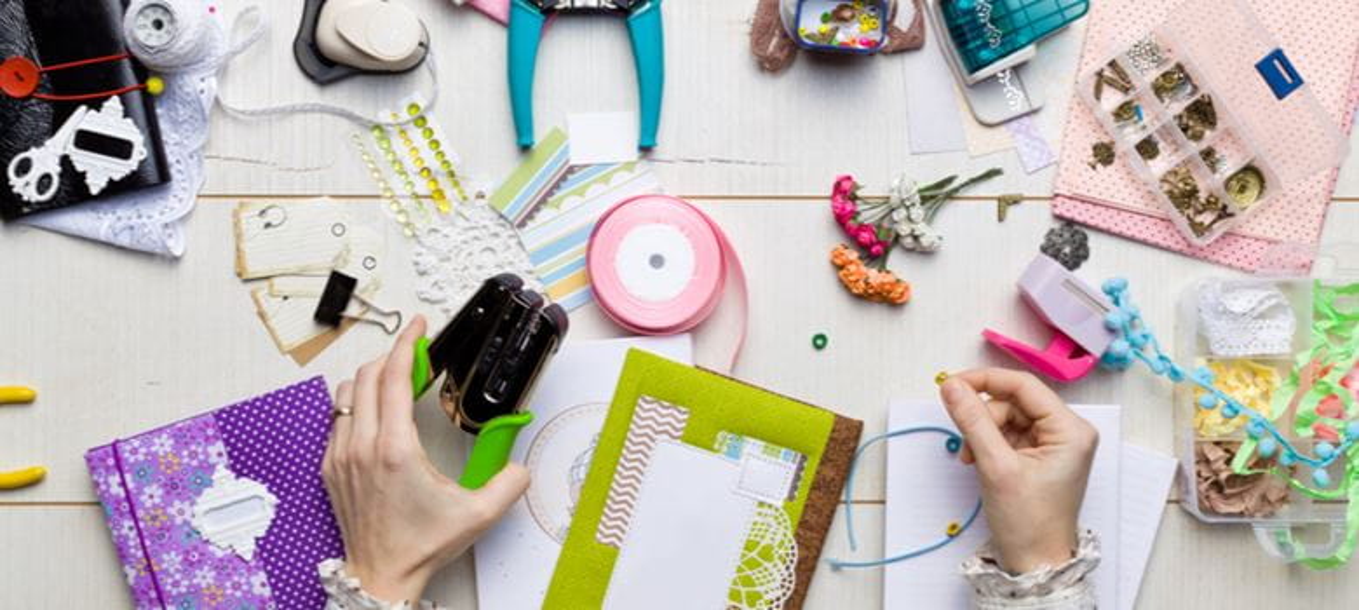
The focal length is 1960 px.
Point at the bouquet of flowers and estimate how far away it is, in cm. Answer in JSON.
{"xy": [889, 230], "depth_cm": 115.8}
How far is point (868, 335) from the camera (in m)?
1.166
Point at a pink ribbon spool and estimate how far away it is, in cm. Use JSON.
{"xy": [662, 267], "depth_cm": 113.9}
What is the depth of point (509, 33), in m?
1.139
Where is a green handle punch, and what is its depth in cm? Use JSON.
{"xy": [488, 434], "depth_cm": 110.1}
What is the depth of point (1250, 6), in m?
1.164
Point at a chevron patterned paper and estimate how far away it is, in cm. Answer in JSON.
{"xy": [635, 464], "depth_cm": 115.2}
